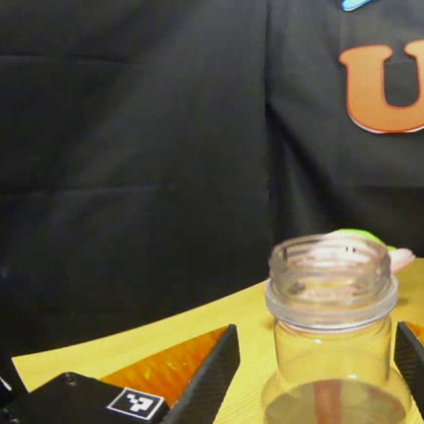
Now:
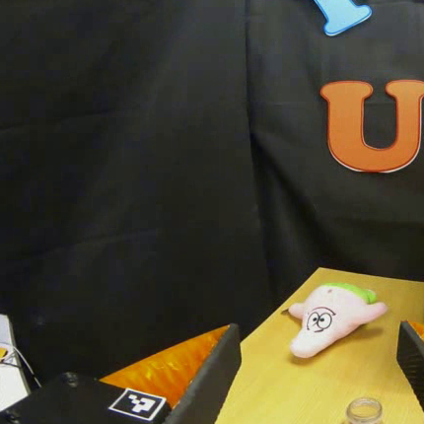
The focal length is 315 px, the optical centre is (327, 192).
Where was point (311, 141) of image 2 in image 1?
[328, 107]
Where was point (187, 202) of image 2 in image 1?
[190, 161]
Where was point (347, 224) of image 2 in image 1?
[367, 194]
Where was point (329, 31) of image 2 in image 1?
[347, 6]
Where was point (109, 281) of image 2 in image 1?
[90, 239]
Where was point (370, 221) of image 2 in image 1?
[393, 188]
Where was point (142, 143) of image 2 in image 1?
[153, 95]
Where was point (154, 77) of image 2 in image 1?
[175, 37]
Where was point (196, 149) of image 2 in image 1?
[208, 108]
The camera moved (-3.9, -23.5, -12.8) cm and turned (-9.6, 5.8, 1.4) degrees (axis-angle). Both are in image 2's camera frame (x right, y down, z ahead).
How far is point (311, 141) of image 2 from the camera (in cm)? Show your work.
In image 1: (328, 107)
Lens distortion: too large to triangulate
Depth by eye ≈ 89.7 cm
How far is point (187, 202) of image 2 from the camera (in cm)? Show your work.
In image 1: (190, 161)
Lens distortion: too large to triangulate
Depth by eye ≈ 82.3 cm
